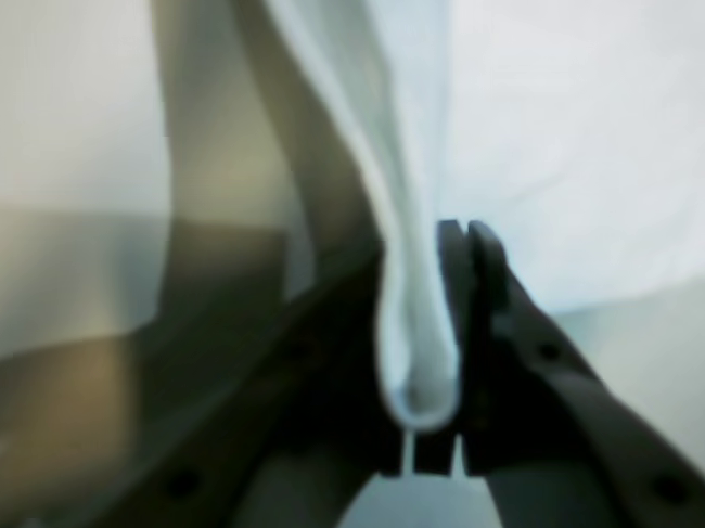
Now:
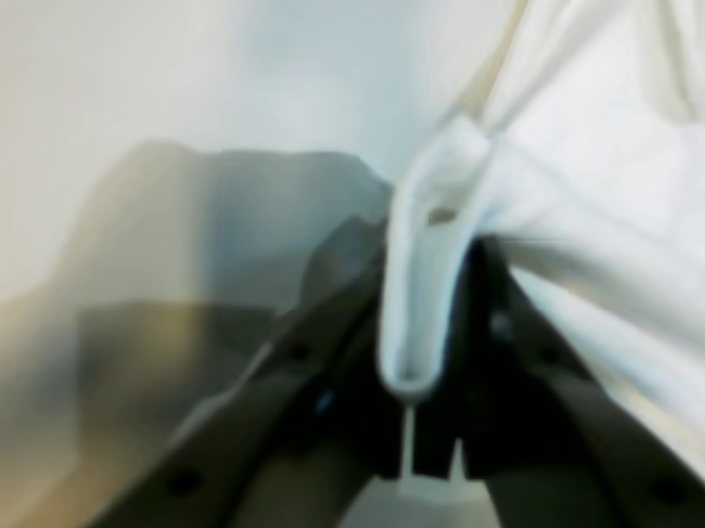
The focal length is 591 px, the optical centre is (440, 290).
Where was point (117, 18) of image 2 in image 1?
out of view
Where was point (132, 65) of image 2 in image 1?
out of view
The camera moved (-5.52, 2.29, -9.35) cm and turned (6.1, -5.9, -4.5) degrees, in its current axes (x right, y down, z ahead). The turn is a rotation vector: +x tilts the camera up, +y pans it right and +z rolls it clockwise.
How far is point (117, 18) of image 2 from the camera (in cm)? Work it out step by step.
In image 1: out of view, so can't triangulate
Depth by eye ~ 10.3 cm
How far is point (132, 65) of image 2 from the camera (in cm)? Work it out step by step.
In image 1: out of view, so can't triangulate
Depth by eye ~ 10.6 cm
